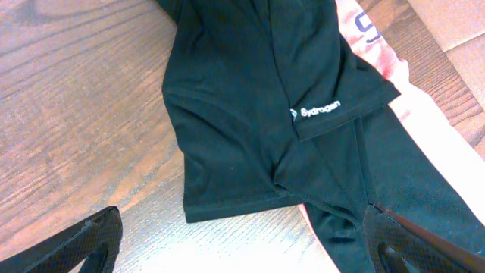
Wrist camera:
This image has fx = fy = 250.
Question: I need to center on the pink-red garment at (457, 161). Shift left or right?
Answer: Pretty sure it's right.

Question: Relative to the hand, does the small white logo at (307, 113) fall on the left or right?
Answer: right

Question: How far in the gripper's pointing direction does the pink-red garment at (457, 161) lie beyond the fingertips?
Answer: The pink-red garment at (457, 161): 219 mm.

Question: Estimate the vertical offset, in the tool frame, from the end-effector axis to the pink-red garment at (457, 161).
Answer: The gripper should go 100 mm down.

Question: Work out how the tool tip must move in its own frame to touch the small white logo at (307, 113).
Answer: You'd move 81 mm right, 29 mm down and 215 mm forward.

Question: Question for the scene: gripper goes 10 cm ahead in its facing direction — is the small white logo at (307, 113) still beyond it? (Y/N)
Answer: Y.

